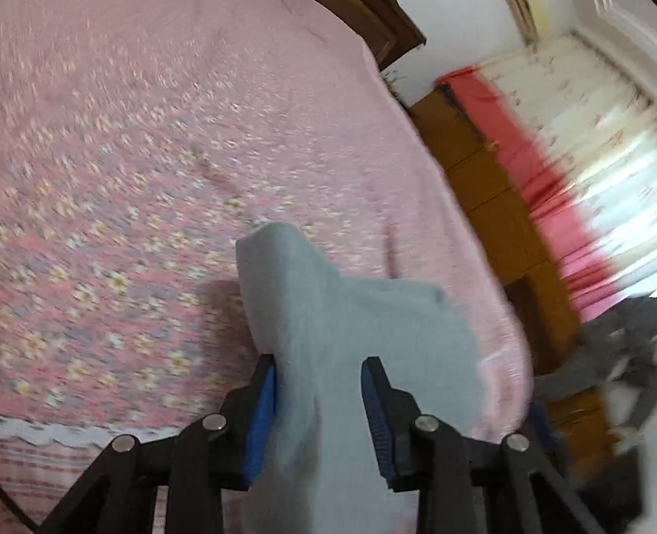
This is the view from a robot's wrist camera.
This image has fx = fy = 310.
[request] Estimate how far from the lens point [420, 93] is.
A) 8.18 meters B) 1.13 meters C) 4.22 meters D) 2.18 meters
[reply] D)
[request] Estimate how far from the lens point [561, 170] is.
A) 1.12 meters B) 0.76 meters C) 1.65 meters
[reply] C)
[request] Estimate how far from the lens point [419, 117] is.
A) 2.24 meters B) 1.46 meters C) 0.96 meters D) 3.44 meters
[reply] A)
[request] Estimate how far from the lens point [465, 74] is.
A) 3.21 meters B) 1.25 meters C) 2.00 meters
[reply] C)
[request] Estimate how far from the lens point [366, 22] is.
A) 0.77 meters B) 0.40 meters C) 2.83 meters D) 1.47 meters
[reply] D)
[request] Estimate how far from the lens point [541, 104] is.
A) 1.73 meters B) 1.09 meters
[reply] A)
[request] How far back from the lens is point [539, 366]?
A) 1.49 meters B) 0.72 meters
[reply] A)
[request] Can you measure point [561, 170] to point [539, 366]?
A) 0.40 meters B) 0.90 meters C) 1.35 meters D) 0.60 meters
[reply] C)
